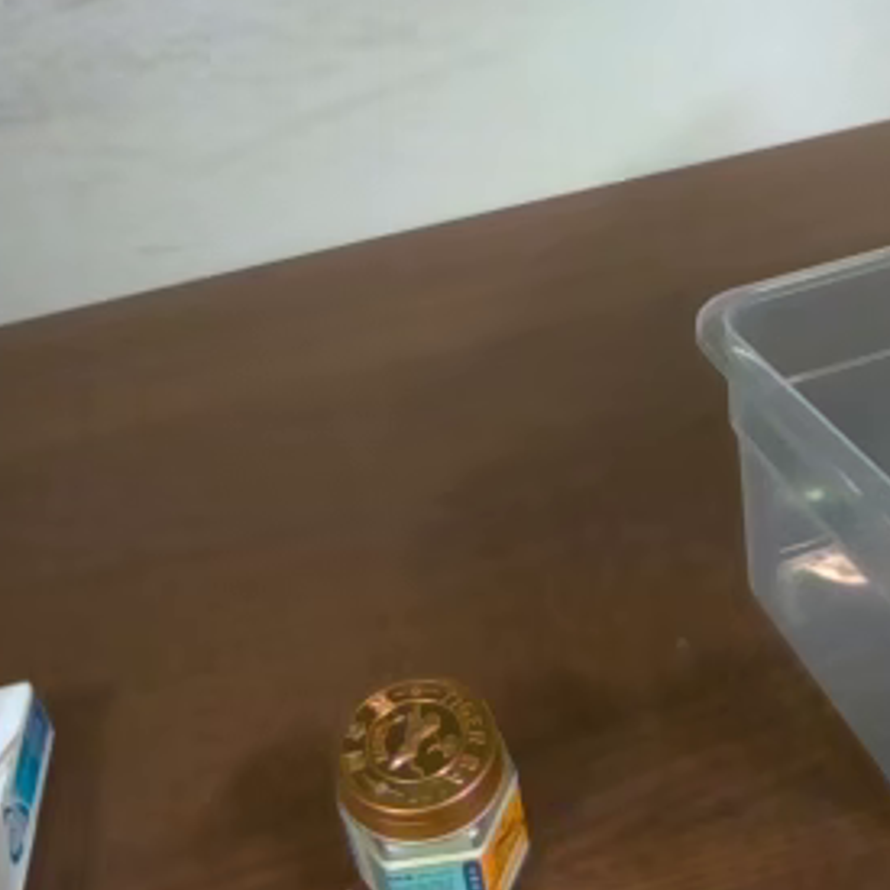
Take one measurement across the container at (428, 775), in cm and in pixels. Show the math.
True size ≈ 4.0 cm
Opposite edges: (345, 820), (517, 789)
Apparent size = sqrt((517 - 345)^2 + (820 - 789)^2) = 175 px
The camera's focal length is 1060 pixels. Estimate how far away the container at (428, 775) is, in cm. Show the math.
Distance = focal length * true size / apparent size = 1060 * 4.0 / 175 = 24.2 cm
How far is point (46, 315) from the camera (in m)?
0.616
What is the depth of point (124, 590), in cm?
38.8
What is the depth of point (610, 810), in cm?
27.6
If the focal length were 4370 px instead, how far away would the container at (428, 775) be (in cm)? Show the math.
Distance = focal length * true size / apparent size = 4370 * 4.0 / 175 = 99.9 cm
